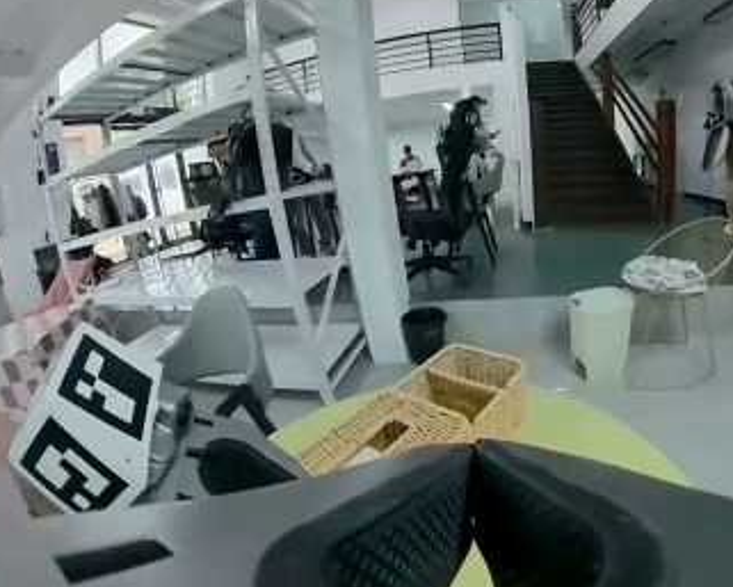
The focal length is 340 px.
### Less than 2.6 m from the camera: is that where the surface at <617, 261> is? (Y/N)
Y

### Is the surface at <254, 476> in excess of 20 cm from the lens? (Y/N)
Y

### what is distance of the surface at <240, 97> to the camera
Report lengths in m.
approx. 1.281 m

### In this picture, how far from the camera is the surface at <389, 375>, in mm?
approx. 1913 mm

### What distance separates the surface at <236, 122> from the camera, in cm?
approx. 177.8 cm

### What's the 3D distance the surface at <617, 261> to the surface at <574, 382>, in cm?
approx. 109.0 cm

